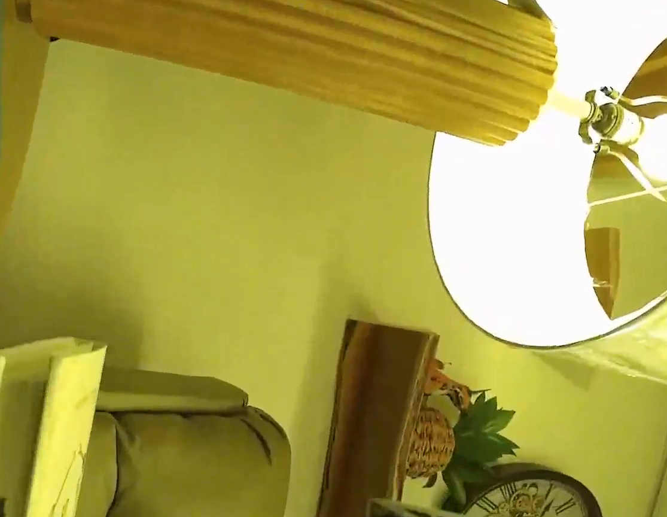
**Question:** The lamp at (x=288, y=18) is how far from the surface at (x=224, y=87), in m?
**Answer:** 0.916 m.

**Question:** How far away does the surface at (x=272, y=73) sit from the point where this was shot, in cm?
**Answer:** 47.4 cm.

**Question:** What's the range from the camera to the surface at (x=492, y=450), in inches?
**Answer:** 54.1 in.

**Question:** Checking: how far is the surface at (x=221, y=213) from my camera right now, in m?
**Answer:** 1.293 m.

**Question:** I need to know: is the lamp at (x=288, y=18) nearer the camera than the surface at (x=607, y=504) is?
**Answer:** Yes.

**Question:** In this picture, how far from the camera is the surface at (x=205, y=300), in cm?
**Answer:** 127.0 cm.

